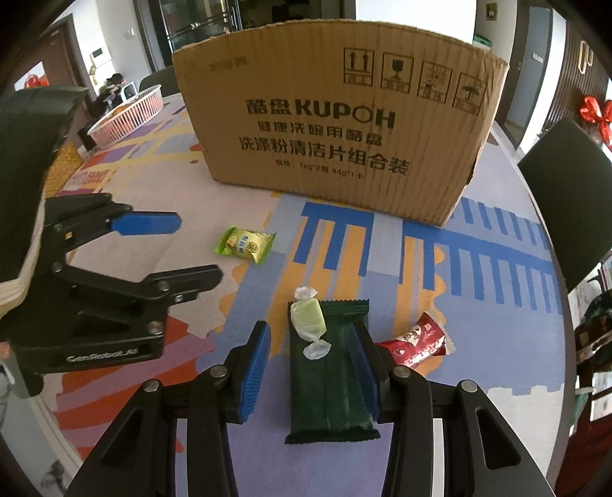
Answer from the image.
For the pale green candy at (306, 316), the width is 18 millimeters.
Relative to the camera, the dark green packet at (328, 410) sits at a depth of 111 millimeters.
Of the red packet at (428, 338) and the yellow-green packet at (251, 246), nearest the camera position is the red packet.
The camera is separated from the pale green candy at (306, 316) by 134 millimeters.
